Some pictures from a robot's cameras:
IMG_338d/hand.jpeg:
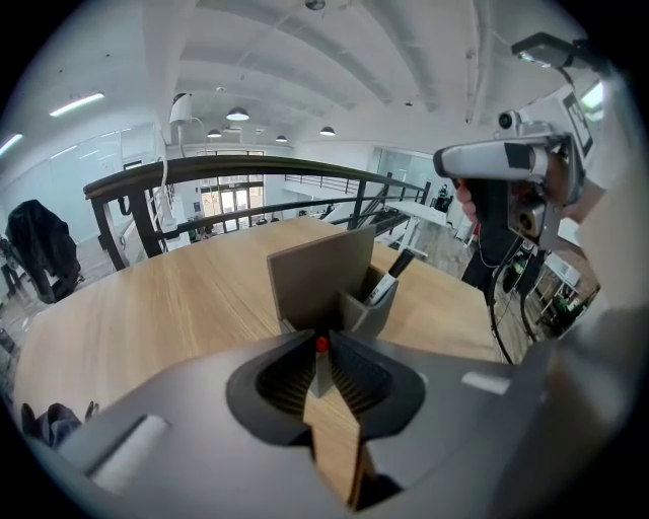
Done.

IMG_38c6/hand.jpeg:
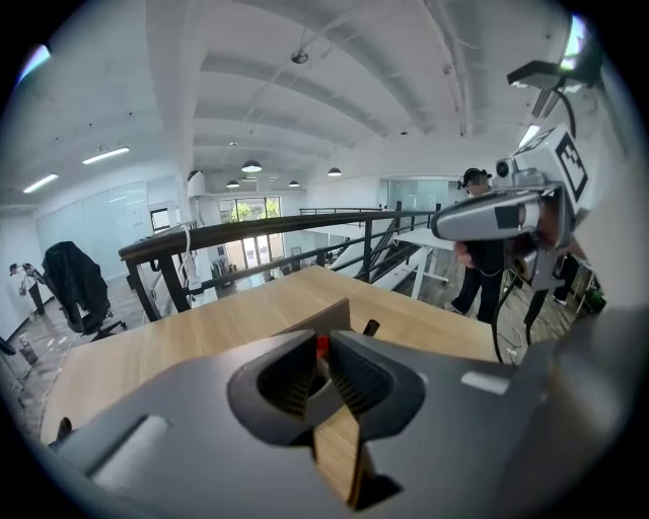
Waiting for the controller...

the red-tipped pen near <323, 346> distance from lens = 9.8 cm
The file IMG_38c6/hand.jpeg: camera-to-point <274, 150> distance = 421.4 cm
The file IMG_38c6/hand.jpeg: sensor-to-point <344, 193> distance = 579.7 cm
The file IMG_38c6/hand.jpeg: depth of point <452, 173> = 330.1 cm
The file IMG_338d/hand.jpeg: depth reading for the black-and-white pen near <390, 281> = 16.6 cm
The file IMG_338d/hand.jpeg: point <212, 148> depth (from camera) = 402.5 cm
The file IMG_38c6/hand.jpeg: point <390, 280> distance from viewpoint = 185.7 cm
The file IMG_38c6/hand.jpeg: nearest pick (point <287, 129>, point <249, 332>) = Point <249, 332>
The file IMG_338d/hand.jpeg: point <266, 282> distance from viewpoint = 30.3 cm
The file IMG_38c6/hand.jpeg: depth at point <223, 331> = 36.1 cm
